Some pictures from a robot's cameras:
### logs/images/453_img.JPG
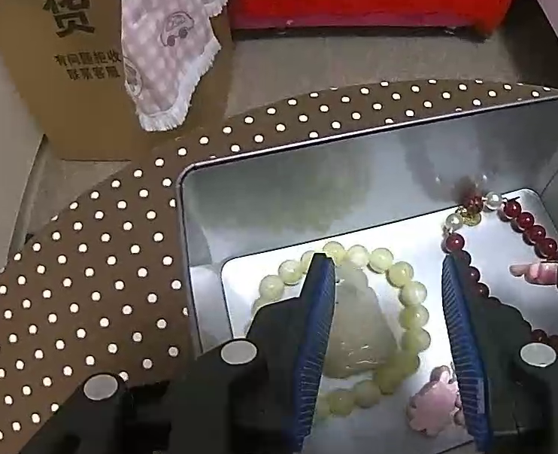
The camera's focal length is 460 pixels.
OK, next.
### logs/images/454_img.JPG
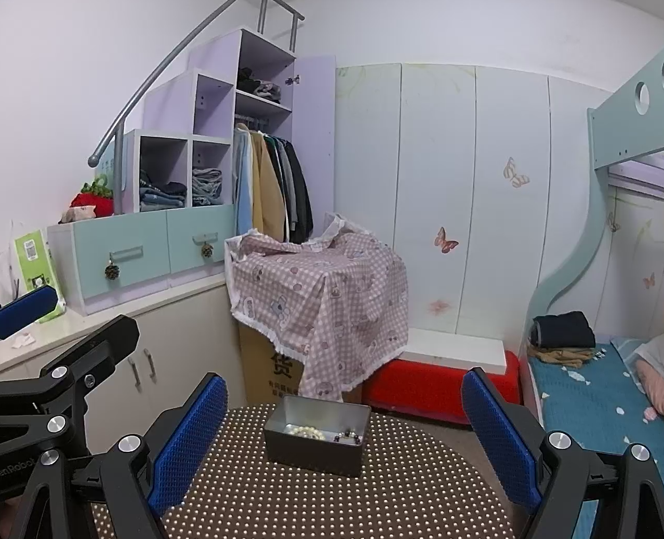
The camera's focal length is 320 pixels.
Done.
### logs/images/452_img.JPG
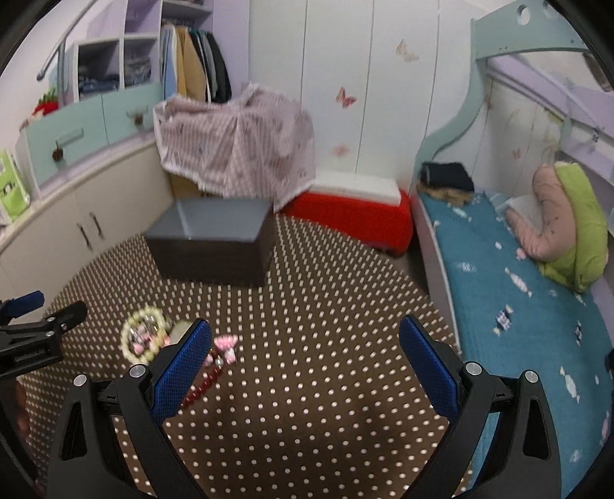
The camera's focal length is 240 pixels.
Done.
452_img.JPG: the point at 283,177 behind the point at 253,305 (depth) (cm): 90.7
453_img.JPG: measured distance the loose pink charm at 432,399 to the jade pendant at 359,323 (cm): 3.9
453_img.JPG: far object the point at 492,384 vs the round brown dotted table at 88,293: round brown dotted table at 88,293
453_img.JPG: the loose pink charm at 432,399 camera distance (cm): 15.3
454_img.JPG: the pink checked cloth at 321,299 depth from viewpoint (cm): 106.1
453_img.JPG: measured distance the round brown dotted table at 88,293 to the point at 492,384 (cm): 16.6
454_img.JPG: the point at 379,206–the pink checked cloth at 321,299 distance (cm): 83.4
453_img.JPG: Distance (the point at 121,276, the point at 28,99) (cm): 95.8
